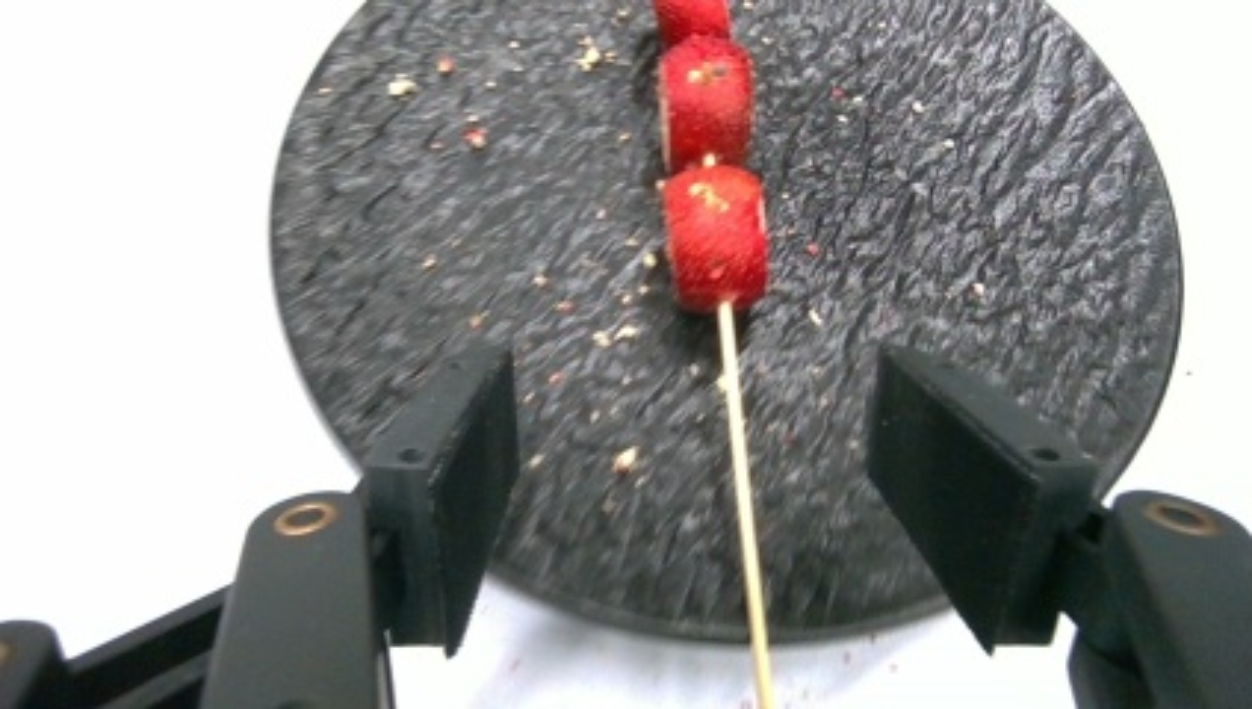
For the round black plate and the thin wooden skewer, whose distance to the camera is larger?
Answer: Depth comparison of the round black plate and the thin wooden skewer: the farther is the round black plate.
What would the red fruit at 716,202 measure tip to tip? (Unit: inches)
Answer: The estimate for the length of the red fruit at 716,202 is 1 inch.
Is the red fruit at 716,202 more than 0.4 inches wide, edge to edge?
Answer: Yes
